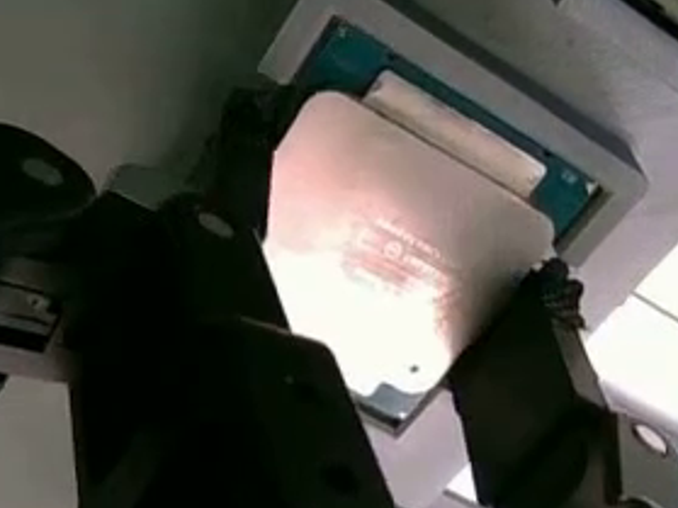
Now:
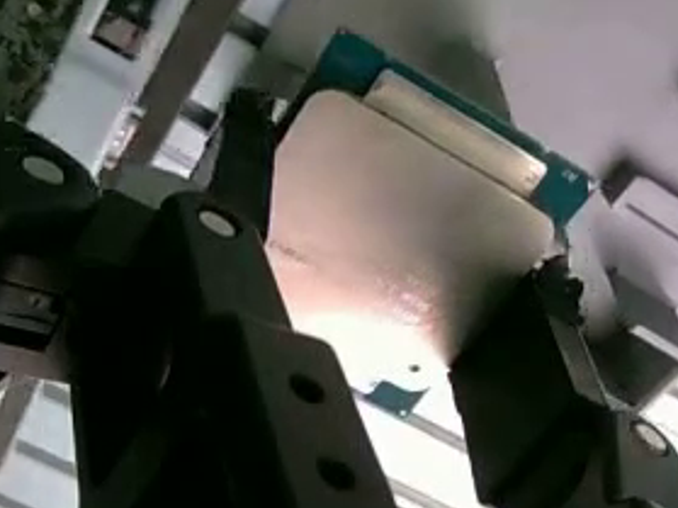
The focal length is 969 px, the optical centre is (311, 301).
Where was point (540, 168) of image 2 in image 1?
moved
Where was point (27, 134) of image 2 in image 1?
on the gripper
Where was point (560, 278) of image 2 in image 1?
on the gripper
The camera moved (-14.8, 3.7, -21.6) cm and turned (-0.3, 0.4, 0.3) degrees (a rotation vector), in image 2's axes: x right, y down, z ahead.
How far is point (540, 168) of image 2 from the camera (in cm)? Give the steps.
Match in image 1: it moved, so can't triangulate
Depth by eye ≈ 14.0 cm
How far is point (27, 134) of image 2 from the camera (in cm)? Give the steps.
Match in image 1: it moves with the camera, so can't triangulate
Depth by eye ≈ 11.2 cm
